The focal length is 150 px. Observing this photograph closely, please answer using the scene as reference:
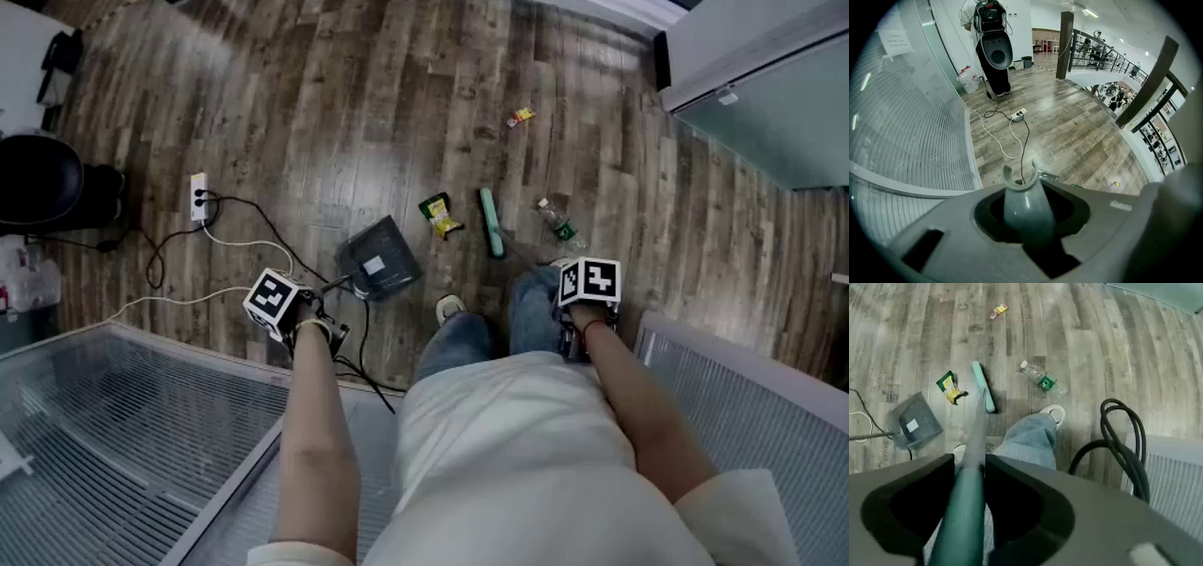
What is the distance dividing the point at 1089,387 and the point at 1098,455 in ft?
1.117

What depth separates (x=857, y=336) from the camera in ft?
1.838

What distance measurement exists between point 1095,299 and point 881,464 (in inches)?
66.92

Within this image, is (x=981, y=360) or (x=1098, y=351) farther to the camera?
(x=1098, y=351)

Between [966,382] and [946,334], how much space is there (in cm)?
32.4

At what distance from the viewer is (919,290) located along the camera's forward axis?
0.607 metres

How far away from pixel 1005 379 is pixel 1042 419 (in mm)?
274

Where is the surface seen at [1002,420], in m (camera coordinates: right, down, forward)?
(-0.115, -0.020, 0.751)

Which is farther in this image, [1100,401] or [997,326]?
[1100,401]

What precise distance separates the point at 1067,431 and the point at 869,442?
118.5 centimetres

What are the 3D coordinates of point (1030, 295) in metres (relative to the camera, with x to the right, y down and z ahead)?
(0.085, -0.731, 0.716)

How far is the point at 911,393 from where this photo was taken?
67.8 centimetres

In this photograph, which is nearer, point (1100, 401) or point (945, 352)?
point (945, 352)

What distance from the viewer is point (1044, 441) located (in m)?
0.546

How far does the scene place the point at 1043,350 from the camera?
74.9cm

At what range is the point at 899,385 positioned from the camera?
2.172 feet

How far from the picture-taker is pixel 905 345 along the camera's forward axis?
2.102 ft

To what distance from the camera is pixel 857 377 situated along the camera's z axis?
605 millimetres

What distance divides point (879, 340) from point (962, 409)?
0.817 metres

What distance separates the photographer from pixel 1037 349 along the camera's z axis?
745 mm

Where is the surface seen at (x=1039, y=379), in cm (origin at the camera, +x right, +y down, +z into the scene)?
(7.0, -20.0, 70.3)
